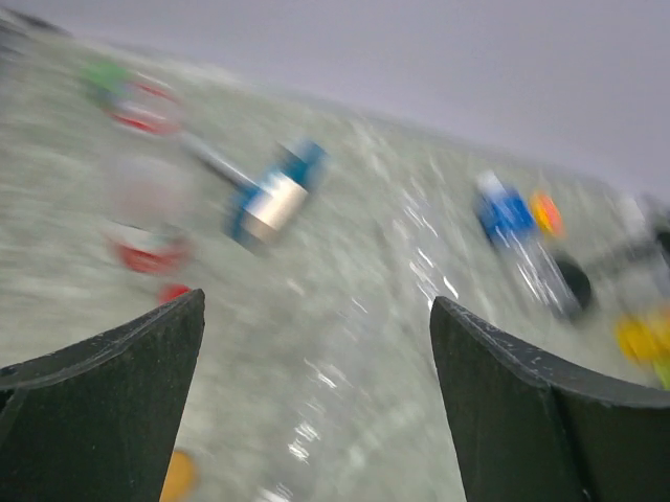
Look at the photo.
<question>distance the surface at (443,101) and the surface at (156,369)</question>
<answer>~59 centimetres</answer>
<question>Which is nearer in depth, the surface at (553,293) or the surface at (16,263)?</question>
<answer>the surface at (16,263)</answer>
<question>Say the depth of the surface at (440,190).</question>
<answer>~61 centimetres</answer>
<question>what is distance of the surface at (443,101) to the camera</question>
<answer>~60 centimetres</answer>
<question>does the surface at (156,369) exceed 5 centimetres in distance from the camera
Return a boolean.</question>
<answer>true</answer>
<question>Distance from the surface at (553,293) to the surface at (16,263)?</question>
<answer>~61 centimetres</answer>
